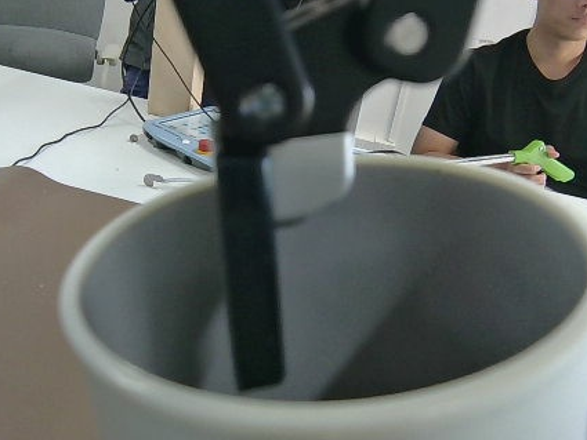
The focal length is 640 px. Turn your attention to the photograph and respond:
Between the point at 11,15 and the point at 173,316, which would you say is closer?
the point at 173,316

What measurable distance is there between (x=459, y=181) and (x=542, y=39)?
1.43 metres

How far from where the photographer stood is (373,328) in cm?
16.1

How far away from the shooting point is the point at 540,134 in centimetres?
143.4

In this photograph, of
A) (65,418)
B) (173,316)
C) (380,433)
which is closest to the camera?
(380,433)

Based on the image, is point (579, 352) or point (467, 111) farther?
point (467, 111)

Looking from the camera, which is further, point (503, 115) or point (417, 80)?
point (503, 115)

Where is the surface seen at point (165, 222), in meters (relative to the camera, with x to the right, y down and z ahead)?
(-0.026, 0.001, 0.131)

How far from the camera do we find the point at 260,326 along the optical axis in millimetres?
114

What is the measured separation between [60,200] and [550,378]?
70.9 centimetres

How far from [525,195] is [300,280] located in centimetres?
5.6

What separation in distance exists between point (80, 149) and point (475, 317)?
107.5cm

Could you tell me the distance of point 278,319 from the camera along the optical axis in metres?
0.12

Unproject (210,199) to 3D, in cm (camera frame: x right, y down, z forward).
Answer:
(-1.8, -0.5, 13.8)

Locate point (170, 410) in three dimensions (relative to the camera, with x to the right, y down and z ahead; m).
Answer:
(-0.017, 0.026, 0.087)

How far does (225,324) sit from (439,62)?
3.02 inches

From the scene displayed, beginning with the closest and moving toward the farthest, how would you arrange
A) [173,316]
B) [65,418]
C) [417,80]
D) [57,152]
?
1. [417,80]
2. [173,316]
3. [65,418]
4. [57,152]

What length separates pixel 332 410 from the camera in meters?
0.08

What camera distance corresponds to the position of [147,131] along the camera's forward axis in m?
1.19

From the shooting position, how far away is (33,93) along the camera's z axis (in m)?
1.34

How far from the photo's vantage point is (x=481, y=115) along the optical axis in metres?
1.47

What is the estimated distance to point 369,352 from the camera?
163 millimetres

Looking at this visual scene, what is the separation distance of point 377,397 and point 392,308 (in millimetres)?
25
